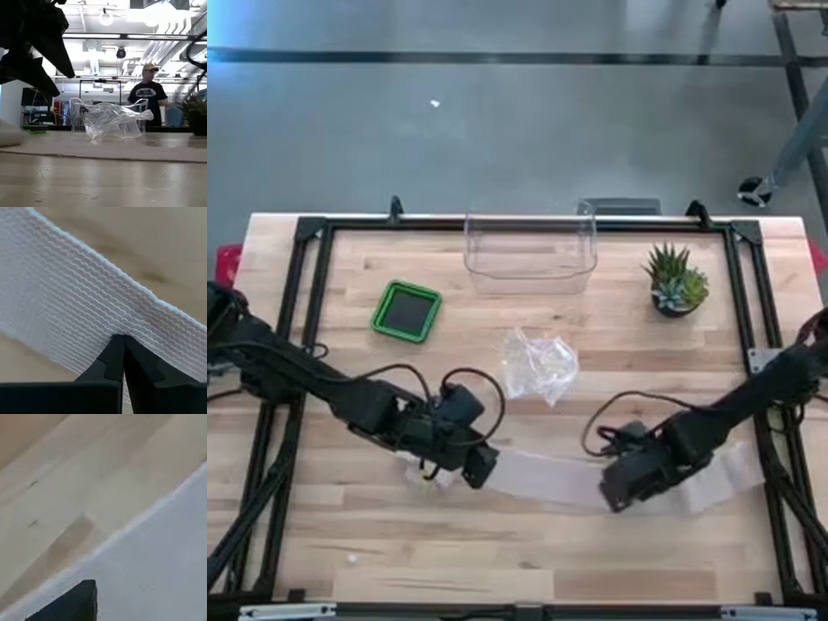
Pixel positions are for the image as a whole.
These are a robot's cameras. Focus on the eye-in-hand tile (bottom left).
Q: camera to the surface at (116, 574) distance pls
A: approx. 18.5 cm
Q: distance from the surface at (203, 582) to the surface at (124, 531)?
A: approx. 6.1 cm
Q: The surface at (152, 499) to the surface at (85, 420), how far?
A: approx. 6.0 cm
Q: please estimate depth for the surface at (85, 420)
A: approx. 19.9 cm
